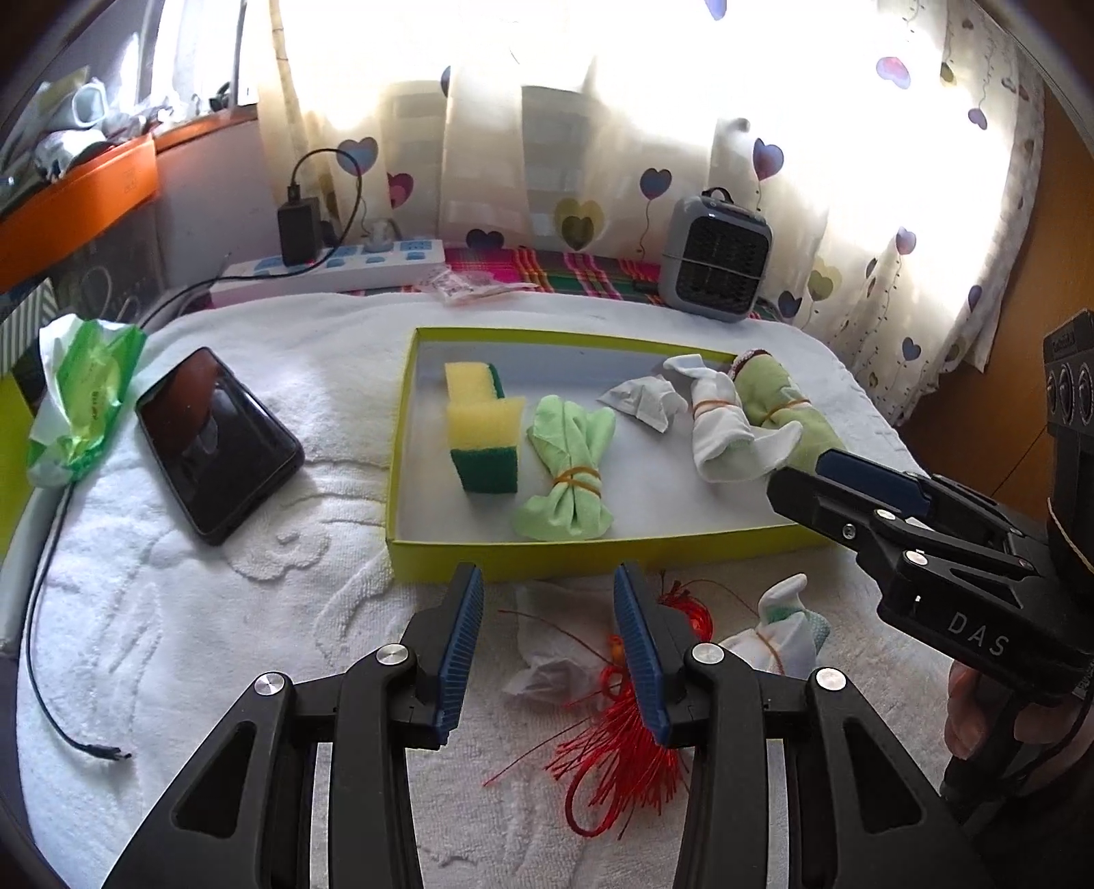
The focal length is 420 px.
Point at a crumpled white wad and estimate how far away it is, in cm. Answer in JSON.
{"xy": [647, 401], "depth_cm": 24.4}
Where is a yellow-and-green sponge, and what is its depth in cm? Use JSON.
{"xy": [483, 425], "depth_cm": 17.9}
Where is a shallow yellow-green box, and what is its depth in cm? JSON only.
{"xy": [438, 548], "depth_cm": 14.6}
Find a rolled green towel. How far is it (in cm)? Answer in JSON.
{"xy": [780, 397], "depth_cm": 24.7}
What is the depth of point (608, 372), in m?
0.276
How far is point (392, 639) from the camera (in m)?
0.155
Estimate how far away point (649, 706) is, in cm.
7.2
